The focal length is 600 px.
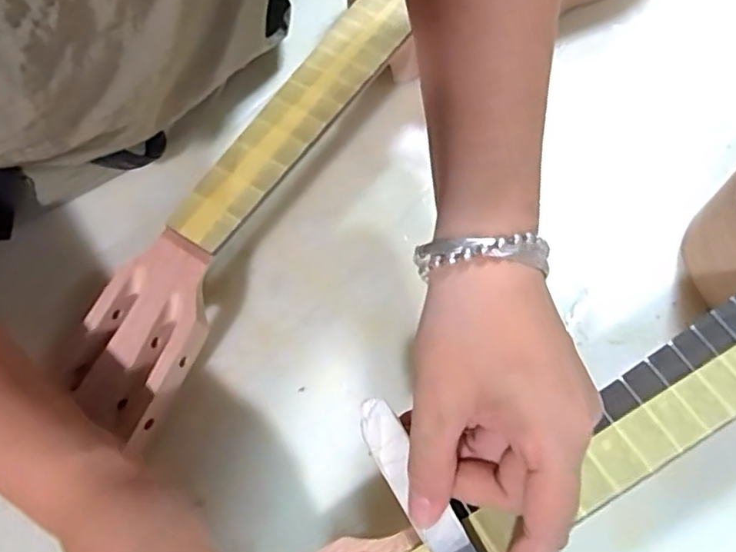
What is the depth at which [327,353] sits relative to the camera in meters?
0.348

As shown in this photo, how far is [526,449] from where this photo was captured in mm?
212

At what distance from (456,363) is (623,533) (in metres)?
0.158

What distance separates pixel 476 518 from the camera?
25.0 centimetres

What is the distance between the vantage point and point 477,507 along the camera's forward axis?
0.814ft

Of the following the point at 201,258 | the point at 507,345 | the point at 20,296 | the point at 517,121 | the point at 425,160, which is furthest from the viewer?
the point at 425,160

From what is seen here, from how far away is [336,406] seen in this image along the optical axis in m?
0.335

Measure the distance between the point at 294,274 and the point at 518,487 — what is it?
0.192 meters

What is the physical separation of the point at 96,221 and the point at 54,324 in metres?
0.078

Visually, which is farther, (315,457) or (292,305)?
(292,305)

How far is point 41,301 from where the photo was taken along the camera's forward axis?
0.359 m

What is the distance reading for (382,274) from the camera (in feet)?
1.217

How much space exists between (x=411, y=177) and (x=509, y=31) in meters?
0.161

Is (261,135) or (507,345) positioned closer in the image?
(507,345)

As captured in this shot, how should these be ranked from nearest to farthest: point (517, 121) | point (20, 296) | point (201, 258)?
point (517, 121)
point (201, 258)
point (20, 296)

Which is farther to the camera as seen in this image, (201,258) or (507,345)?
(201,258)

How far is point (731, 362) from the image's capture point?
0.270m

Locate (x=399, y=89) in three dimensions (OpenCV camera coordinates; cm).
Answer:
(2.2, -13.0, 43.0)

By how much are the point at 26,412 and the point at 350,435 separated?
158 millimetres

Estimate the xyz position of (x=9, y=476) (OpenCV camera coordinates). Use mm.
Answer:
(-150, 84, 247)

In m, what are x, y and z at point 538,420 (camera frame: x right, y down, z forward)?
(0.059, 0.050, 0.208)

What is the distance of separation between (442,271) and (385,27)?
0.671 ft

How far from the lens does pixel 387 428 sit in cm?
25.9
